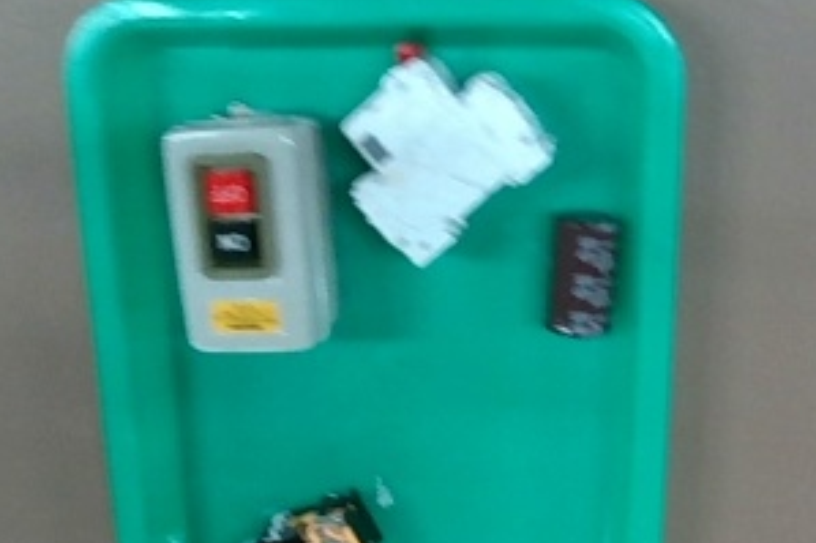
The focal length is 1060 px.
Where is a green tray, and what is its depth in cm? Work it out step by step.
Position in the image: (511, 437)
Endpoints: (96, 346), (669, 346)
Size in the image = 669 - 96 = 573 px
Physical size ~ 26.2 cm
Depth = focal length * physical size / size in the image = 1060 * 26.2 / 573 = 48.5 cm
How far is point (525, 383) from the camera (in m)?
0.496
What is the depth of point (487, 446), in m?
0.509
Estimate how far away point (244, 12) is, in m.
0.443
